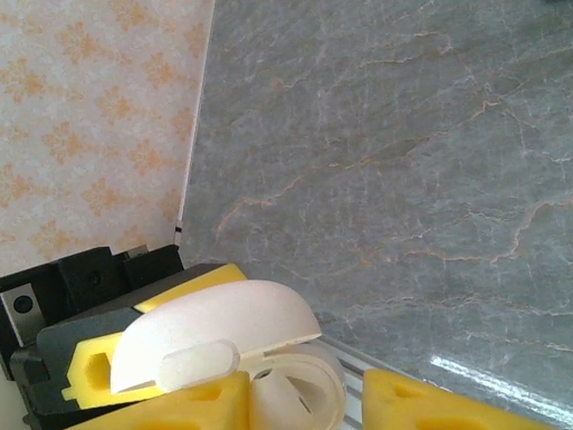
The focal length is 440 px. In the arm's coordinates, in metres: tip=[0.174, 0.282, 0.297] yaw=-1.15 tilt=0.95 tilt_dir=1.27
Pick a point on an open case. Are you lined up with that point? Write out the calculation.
Open case: pixel (318, 392)
Where the gripper would land, going straight down: (306, 389)
Offset right in the image ≈ 0.001 m
Offset up in the image ≈ 0.000 m
Image right, in the arm's axes = (cos(yaw), sin(yaw)) = (cos(-1.15), sin(-1.15)) = (0.408, -0.913)
Image up, in the arm's axes = (-sin(yaw), cos(yaw)) = (0.913, 0.408)
Move = offset right × image right + offset up × image up = 0.001 × (0.408, -0.913) + 0.000 × (0.913, 0.408) = (0.000, -0.001) m
Target = tip + move = (0.174, 0.282) + (0.000, -0.001) = (0.174, 0.281) m
Distance to move = √(0.000² + (-0.001)²) = 0.001 m
Lined up (within 0.02 m)? 0.001 < 0.02, so yes
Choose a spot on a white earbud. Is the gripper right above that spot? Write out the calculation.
White earbud: pixel (273, 407)
Where the gripper would land, going straight down: (306, 389)
Offset right in the image ≈ -0.002 m
Offset up in the image ≈ -0.002 m
Image right, in the arm's axes = (cos(yaw), sin(yaw)) = (cos(-1.15), sin(-1.15)) = (0.408, -0.913)
Image up, in the arm's axes = (-sin(yaw), cos(yaw)) = (0.913, 0.408)
Move = offset right × image right + offset up × image up = -0.002 × (0.408, -0.913) + (-0.002) × (0.913, 0.408) = (-0.003, 0.001) m
Target = tip + move = (0.174, 0.282) + (-0.003, 0.001) = (0.171, 0.283) m
Distance to move = √((-0.003)² + 0.001²) = 0.003 m
Lined up (within 0.02 m)? 0.003 < 0.02, so yes
